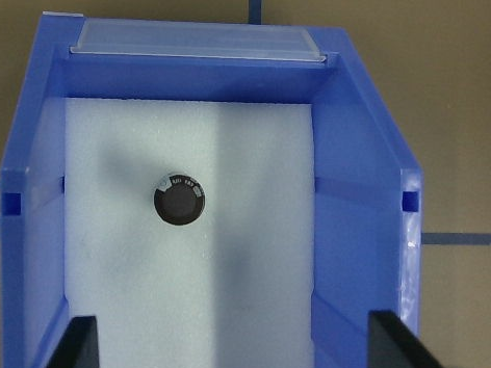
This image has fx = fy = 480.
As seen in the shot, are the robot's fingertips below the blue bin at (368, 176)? Yes
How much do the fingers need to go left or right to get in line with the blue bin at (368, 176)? Right 3.6 in
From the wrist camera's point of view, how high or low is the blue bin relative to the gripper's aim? Up 1.2 in
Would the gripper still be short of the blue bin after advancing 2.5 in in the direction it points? Yes
